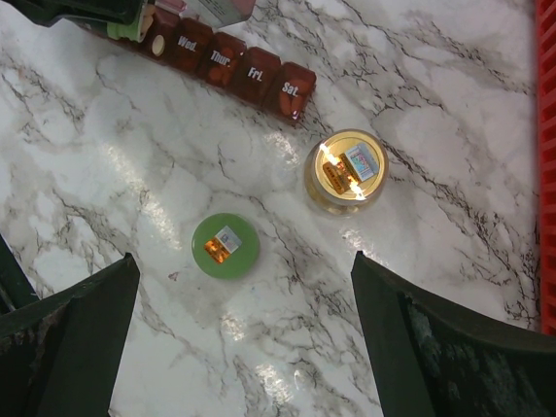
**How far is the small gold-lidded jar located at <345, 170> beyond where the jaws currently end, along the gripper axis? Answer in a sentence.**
Looking down the gripper's axis, the fingertips are behind the small gold-lidded jar located at <345, 170> by 6.6 centimeters.

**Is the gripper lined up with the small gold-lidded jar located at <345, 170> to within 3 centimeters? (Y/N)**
N

